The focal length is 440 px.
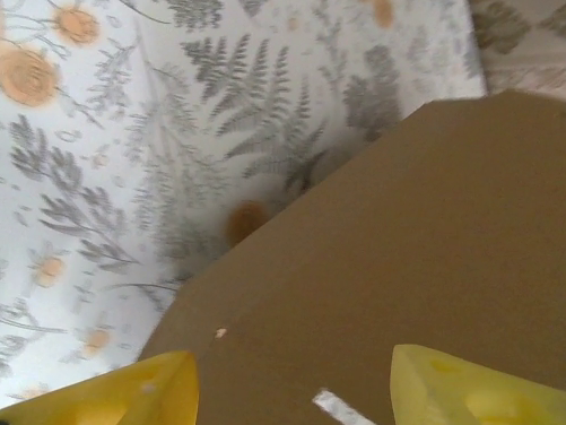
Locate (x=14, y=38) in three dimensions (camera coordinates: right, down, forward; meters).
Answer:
(-0.135, -0.087, 0.219)

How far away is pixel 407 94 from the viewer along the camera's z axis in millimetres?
456

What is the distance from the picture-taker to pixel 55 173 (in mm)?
245

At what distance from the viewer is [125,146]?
0.268 meters

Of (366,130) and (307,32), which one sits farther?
(366,130)

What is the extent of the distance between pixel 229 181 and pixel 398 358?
0.252 metres

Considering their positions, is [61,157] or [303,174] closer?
[61,157]

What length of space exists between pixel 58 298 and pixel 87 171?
0.077 m

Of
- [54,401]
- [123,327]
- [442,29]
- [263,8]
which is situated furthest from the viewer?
[442,29]

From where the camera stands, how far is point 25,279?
9.64 inches

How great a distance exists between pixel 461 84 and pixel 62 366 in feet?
1.655

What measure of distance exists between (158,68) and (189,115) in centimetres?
3.6

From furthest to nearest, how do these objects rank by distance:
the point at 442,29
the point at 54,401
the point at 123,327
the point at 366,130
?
the point at 442,29, the point at 366,130, the point at 123,327, the point at 54,401

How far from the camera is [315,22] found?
352 mm

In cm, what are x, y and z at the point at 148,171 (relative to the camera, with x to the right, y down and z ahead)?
(-8.6, -2.6, 28.1)

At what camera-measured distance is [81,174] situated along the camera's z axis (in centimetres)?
25.4

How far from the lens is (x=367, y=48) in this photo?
40.0cm

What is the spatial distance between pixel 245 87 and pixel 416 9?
0.232 metres

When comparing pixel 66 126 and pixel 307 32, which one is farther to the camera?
pixel 307 32

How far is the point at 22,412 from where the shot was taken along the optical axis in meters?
0.068

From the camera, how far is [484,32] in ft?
1.751

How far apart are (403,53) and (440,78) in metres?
0.080

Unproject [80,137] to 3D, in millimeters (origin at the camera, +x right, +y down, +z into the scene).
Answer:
(-115, -43, 250)
